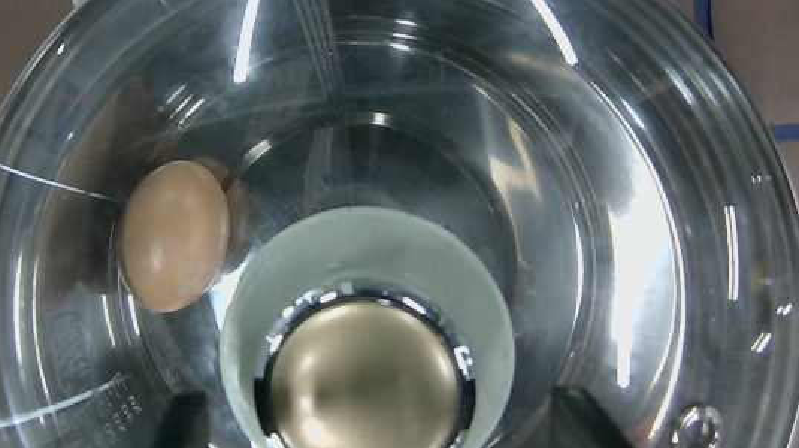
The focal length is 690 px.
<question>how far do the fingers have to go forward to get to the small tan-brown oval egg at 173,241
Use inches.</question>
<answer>4.0</answer>
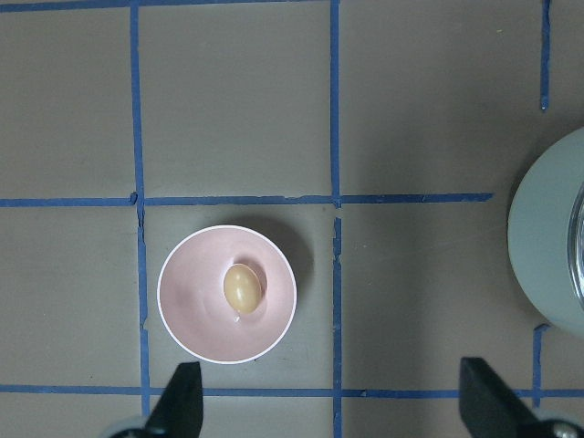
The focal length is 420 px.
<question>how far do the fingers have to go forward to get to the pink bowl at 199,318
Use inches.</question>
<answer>12.6</answer>
